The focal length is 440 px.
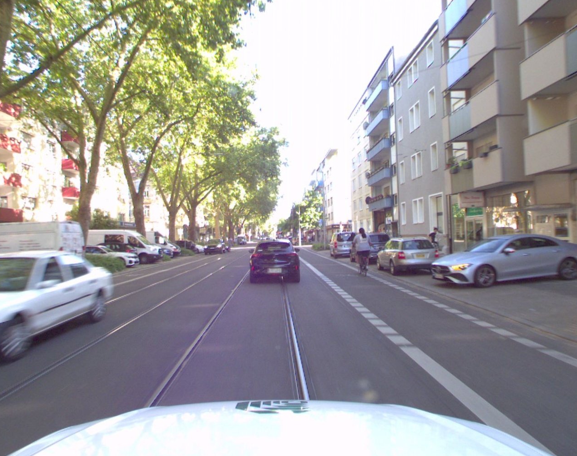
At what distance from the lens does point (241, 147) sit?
1971 inches

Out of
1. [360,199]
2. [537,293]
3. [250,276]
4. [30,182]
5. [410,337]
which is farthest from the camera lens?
[360,199]

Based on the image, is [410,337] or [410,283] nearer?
[410,337]

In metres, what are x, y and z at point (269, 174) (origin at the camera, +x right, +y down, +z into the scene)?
(-2.13, -5.77, 48.47)

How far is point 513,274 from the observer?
1296 centimetres

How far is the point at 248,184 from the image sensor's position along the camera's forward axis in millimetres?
51016

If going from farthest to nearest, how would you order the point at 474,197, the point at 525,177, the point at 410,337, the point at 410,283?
the point at 474,197, the point at 525,177, the point at 410,283, the point at 410,337

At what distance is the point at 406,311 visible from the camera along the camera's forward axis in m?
9.13

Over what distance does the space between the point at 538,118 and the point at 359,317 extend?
41.2 ft

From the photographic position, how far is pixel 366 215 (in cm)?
5235

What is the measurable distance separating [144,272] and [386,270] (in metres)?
12.2

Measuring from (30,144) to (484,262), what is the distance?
38.9 meters

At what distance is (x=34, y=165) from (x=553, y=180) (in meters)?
39.0

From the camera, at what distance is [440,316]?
876cm

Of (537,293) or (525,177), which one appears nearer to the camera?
(537,293)

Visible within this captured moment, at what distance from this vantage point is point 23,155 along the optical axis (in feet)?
120

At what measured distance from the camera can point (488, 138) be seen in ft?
75.5

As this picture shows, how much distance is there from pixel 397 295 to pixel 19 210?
33.4 m

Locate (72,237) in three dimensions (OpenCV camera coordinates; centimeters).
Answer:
(-852, 38, 1690)

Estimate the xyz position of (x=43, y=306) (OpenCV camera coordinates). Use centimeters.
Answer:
(-355, 112, 620)

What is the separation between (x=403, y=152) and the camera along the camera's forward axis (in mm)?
36405

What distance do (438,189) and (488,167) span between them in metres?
9.51

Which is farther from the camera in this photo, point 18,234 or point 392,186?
point 392,186
